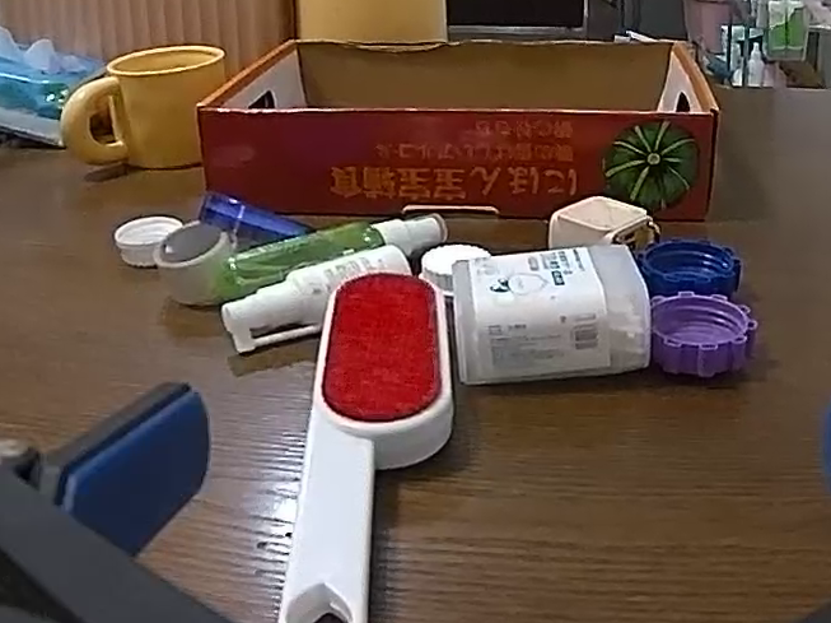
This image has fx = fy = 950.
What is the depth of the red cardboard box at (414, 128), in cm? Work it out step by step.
Physical size ≈ 32.1 cm
Edge pixels: (200, 127), (715, 131)
Size in pixels = √((715 - 200)² + (131 - 127)²) = 515 px
Depth = focal length × physical size / size in pixels = 950 × 32.1 / 515 = 59.2 cm
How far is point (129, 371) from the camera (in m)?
0.412
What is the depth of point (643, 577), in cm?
29.1
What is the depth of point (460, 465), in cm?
35.2
